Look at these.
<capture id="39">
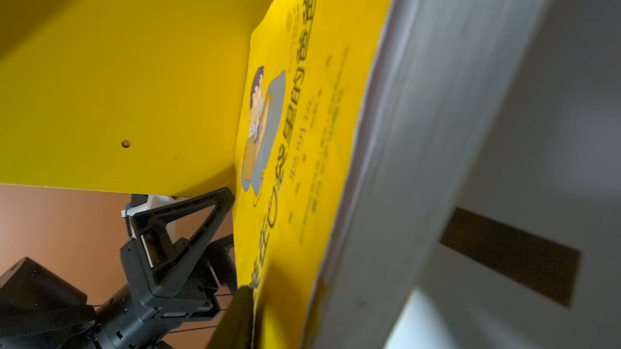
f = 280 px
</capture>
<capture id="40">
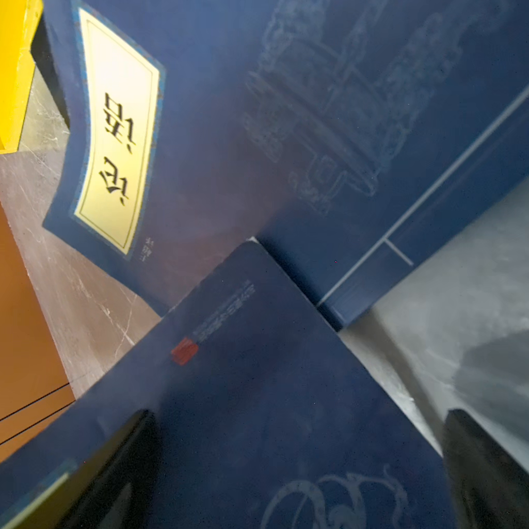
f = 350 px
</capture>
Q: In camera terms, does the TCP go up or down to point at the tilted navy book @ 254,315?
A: To line up on the tilted navy book @ 254,315, the camera view shows the gripper should go up.
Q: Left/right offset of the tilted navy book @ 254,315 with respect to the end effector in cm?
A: The side offset from the fingertips to the tilted navy book @ 254,315 works out to 1.2 cm left.
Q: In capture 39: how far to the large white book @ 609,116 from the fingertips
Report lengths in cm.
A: Distance from the claw tips to the large white book @ 609,116 is estimated at 9.6 cm.
